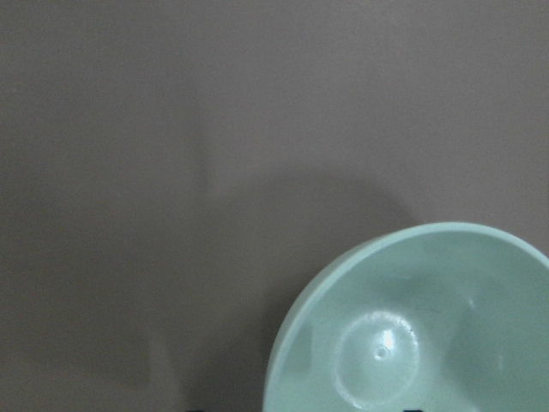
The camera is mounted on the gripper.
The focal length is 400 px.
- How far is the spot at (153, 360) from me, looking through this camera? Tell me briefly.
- Close to 172 millimeters.
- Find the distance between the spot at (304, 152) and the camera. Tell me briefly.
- Roughly 186 millimeters.
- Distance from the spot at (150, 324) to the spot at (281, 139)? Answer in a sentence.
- The distance is about 100 millimeters.
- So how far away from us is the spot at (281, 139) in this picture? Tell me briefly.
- Roughly 184 millimeters from the viewpoint.
